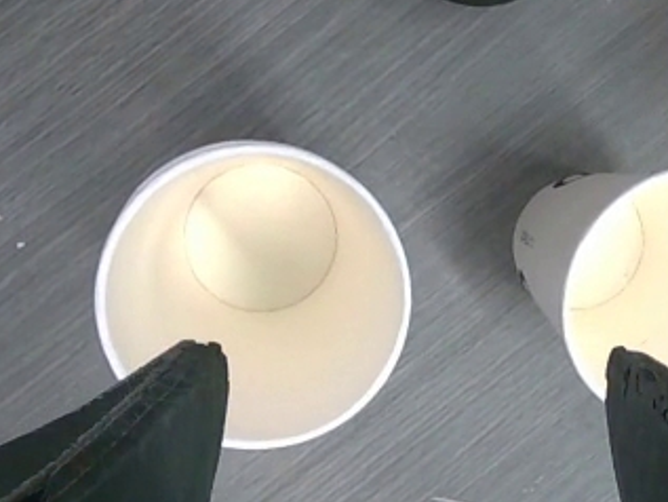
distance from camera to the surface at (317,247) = 34.7 cm
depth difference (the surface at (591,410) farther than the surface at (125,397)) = 27.3 cm
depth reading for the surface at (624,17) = 35.5 cm
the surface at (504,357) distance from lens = 38.1 cm
